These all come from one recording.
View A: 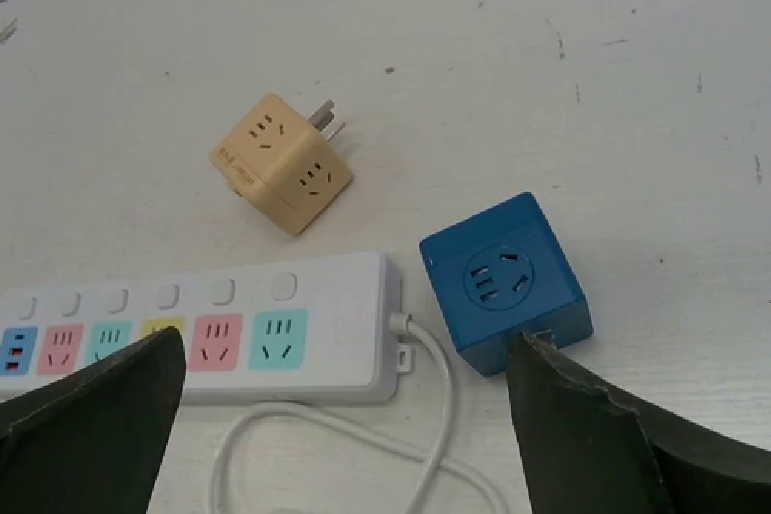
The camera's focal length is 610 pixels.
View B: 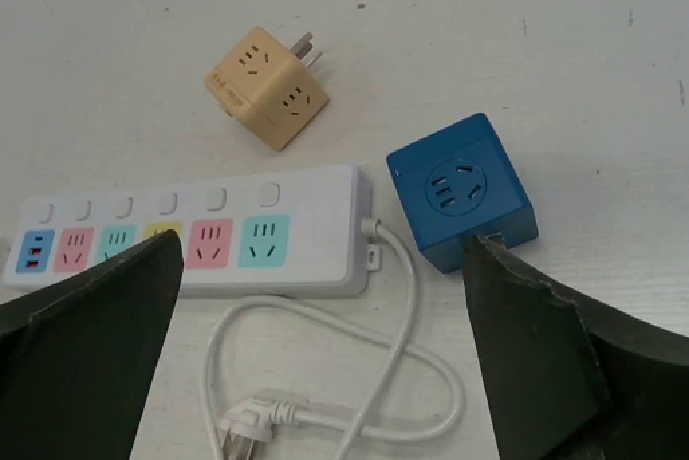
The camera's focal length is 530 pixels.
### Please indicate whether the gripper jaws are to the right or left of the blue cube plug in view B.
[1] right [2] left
2

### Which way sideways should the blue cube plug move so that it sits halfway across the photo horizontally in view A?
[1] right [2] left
2

